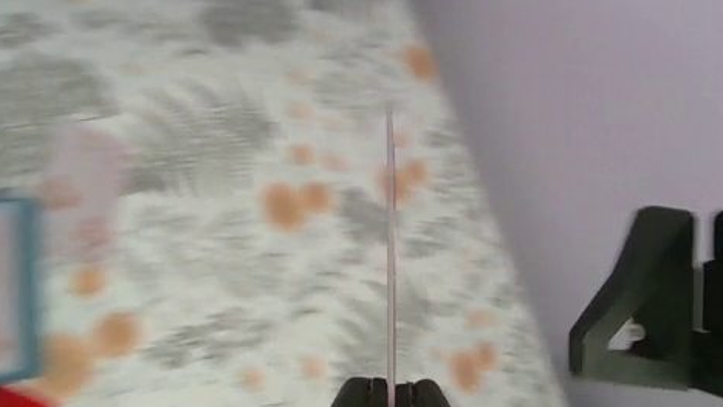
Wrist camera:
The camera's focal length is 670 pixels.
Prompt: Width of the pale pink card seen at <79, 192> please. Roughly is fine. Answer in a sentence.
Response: Side to side, the width of the pale pink card seen at <79, 192> is about 48 millimetres.

